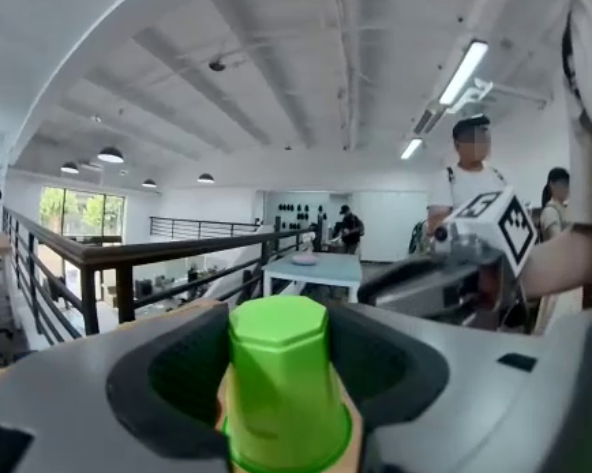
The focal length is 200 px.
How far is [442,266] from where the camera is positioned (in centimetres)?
18.2

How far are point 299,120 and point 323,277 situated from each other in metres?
4.032

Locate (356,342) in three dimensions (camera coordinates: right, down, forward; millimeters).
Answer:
(29, 51, 94)

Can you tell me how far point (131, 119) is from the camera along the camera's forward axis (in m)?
3.438

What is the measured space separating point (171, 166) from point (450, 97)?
7.350 metres

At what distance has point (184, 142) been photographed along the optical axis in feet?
16.784

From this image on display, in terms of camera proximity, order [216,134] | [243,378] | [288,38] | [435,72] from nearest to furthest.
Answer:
[243,378]
[288,38]
[435,72]
[216,134]

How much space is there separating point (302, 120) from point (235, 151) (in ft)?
8.602

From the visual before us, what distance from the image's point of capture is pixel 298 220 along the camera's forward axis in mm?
6309

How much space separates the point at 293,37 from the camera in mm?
1880

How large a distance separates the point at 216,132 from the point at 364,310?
608.4 centimetres

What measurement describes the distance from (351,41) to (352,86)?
0.934m

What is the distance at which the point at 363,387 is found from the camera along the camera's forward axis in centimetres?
8.6

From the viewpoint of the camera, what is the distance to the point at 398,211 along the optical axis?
5343mm

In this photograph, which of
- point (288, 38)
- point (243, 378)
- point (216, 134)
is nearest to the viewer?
point (243, 378)

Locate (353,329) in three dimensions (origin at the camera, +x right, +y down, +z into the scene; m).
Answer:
(0.028, 0.045, 0.096)

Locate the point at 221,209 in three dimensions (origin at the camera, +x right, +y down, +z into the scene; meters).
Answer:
(-2.245, -0.794, 5.929)

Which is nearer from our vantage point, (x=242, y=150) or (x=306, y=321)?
(x=306, y=321)

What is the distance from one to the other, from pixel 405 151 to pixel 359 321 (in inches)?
205.33

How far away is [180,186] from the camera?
592.5 centimetres

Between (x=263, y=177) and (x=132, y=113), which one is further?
(x=263, y=177)

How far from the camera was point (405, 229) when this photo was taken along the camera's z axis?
17.487ft

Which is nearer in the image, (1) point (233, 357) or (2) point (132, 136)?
(1) point (233, 357)
